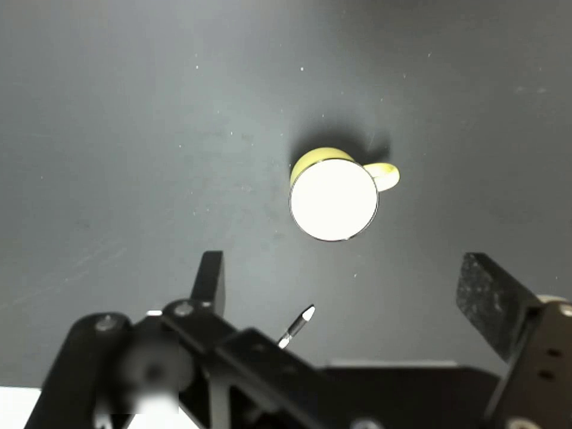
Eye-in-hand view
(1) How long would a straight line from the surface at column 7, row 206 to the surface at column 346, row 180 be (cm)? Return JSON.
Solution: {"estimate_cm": 43.3}
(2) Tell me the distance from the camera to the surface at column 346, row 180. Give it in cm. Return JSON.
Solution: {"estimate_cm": 46.5}
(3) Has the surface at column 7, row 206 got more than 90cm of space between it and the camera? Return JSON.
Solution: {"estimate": false}
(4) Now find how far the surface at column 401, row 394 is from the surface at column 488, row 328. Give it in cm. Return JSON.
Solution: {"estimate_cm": 6.9}
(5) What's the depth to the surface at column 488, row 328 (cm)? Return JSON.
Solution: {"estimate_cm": 14.4}
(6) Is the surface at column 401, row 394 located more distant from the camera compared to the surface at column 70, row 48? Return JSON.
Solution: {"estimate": false}
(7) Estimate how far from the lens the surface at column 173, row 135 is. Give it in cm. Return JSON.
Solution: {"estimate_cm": 52.8}
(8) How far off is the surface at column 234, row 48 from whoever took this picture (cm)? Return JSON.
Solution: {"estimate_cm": 49.7}
